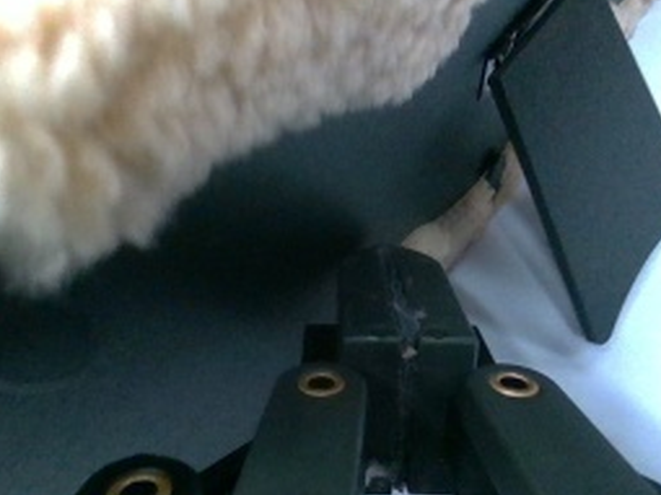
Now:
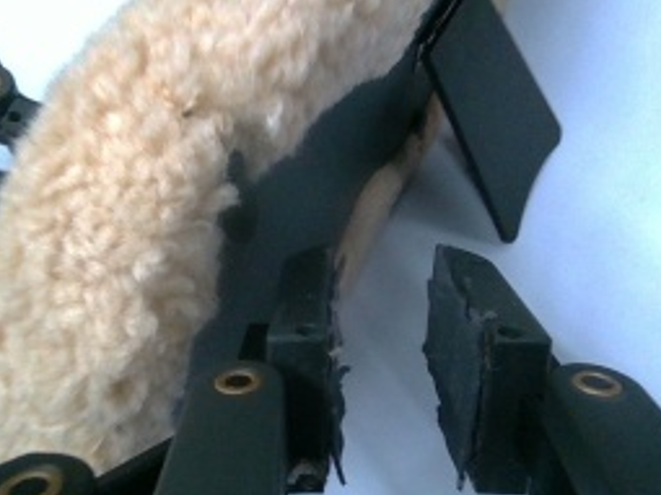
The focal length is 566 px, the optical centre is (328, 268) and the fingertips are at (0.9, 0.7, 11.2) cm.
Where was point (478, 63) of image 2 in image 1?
[577, 95]
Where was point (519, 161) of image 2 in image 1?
[625, 238]
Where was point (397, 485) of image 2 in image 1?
out of view
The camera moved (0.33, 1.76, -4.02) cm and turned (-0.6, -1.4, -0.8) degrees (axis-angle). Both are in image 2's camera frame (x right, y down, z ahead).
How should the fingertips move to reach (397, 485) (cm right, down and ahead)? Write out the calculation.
In image 1: out of view, so can't triangulate
Depth by eye ≈ 15.3 cm
Right of the camera = (x - centre x) · depth / focal length = (397 - 328) · 15.3 / 566 = 1.9 cm
Down from the camera = (y - centre y) · depth / focal length = (485 - 268) · 15.3 / 566 = 5.9 cm
Offset = (right, down, depth) - fingertips = (1.9, 5.9, 15.3) - (0.9, 0.7, 11.2) = (1.0, 5.2, 4.1) cm
Would the fingertips close on that exact spot? no
